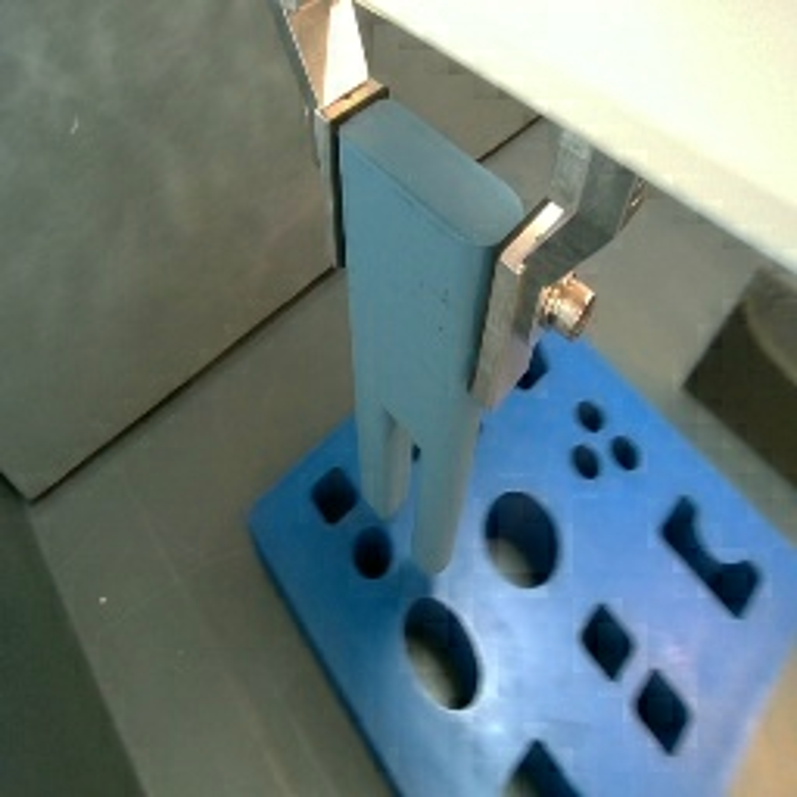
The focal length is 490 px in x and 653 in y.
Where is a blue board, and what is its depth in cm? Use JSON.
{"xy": [639, 639], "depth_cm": 25.1}
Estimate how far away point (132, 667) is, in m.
0.276
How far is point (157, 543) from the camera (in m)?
0.309
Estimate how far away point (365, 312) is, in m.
0.165
